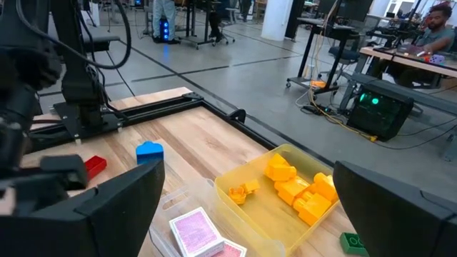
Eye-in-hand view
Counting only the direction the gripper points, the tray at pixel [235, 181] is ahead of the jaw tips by 0.34 metres.
